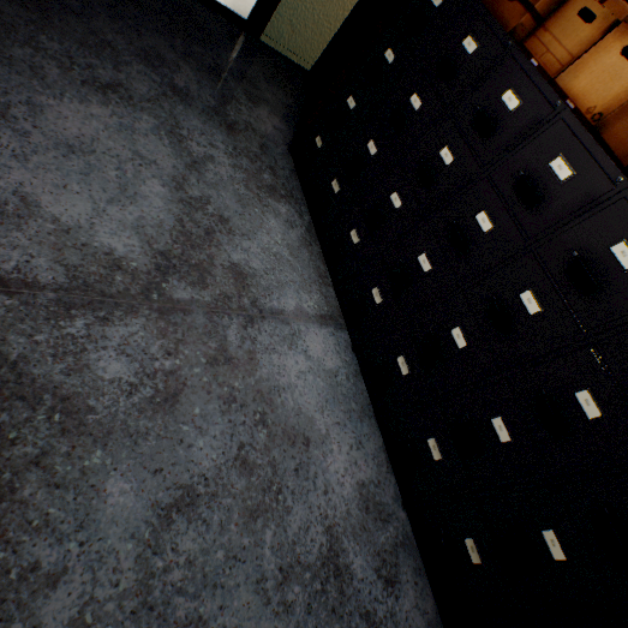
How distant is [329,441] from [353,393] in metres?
0.32

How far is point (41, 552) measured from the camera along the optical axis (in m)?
0.97

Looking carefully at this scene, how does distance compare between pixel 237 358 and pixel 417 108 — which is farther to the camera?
pixel 417 108

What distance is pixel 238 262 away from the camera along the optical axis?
1.90m

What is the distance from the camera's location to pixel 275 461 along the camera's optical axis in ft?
4.96

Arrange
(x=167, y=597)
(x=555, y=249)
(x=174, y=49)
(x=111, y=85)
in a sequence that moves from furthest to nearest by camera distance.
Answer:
(x=174, y=49), (x=111, y=85), (x=555, y=249), (x=167, y=597)

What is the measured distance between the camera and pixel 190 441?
4.39ft

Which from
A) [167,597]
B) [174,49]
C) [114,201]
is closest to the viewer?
[167,597]

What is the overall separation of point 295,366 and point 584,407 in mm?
1107

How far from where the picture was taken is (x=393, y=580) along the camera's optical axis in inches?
62.9

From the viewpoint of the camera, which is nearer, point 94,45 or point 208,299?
point 208,299

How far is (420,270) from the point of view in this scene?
186 centimetres

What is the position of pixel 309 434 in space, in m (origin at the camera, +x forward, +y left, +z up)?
(1.68, 0.03, -0.52)

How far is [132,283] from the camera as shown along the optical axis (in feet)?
4.85

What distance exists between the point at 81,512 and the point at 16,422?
0.31 m

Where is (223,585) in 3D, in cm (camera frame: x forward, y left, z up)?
(120, 28, -84)

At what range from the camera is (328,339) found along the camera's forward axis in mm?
2053

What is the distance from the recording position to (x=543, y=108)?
4.96 feet

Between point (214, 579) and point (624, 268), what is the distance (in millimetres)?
1637

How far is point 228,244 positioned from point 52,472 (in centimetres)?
121

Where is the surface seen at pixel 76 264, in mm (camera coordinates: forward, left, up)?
(1372, 875, 180)

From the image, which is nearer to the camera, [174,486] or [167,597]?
[167,597]

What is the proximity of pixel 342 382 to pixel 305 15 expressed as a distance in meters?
3.31
